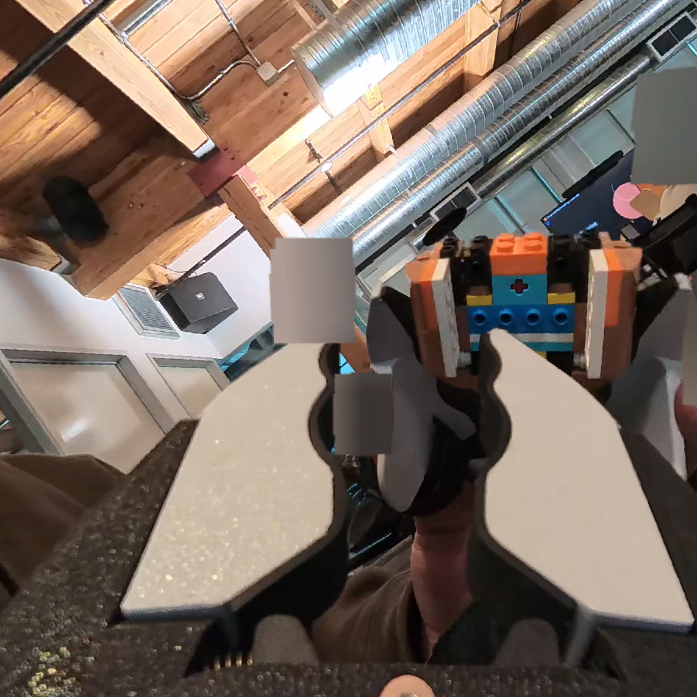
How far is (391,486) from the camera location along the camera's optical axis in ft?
0.51

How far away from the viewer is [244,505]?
0.255 feet

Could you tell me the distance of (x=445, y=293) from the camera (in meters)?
0.14

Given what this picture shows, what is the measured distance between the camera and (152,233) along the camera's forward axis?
3.44 metres

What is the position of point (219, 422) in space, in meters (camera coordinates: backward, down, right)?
(-0.096, 0.014, -0.023)

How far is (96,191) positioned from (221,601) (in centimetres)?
394.9

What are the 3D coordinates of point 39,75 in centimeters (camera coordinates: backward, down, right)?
(-272.7, -135.1, -150.6)

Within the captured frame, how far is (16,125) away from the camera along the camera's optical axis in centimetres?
288.2

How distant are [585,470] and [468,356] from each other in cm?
7.6

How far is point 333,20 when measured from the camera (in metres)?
2.59

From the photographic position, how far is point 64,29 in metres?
2.06

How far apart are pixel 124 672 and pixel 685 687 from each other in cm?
6.4

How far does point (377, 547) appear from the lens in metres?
0.55

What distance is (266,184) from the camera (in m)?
4.69

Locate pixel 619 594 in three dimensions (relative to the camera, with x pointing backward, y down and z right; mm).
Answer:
(-60, 33, 36)
